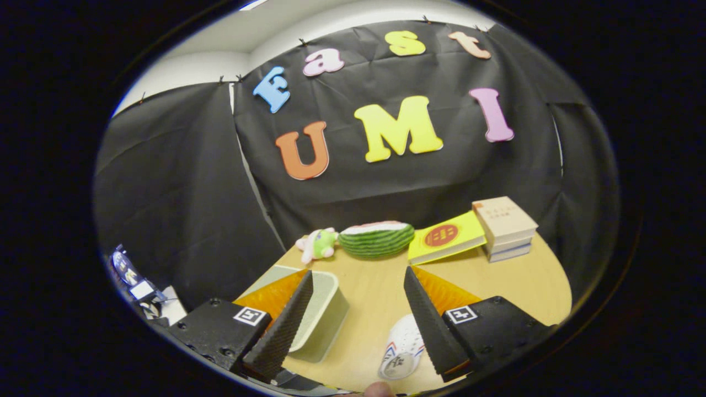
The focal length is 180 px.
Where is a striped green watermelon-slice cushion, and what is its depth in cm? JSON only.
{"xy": [376, 238], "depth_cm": 59.6}
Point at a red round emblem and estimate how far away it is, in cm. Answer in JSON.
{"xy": [443, 237], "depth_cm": 54.9}
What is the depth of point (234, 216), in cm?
86.5
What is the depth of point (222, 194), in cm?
79.9
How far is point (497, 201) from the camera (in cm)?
56.4
